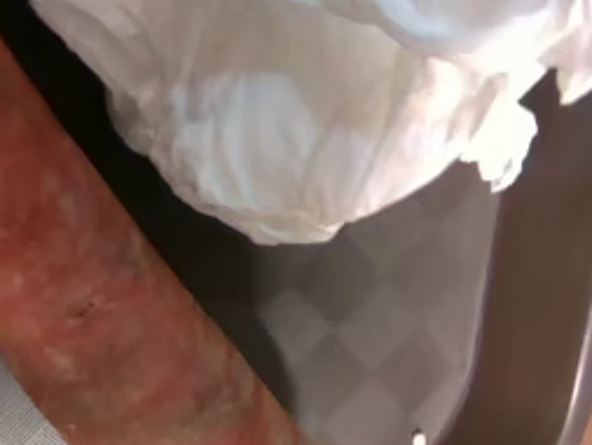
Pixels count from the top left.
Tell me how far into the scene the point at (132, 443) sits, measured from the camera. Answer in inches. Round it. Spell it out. Four inches
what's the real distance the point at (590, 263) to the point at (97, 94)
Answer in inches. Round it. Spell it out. Three inches
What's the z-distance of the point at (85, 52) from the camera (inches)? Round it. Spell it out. Four inches
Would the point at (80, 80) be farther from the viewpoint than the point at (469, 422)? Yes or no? No
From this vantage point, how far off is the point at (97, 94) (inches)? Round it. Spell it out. Four inches
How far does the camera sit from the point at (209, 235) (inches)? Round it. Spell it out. Five inches
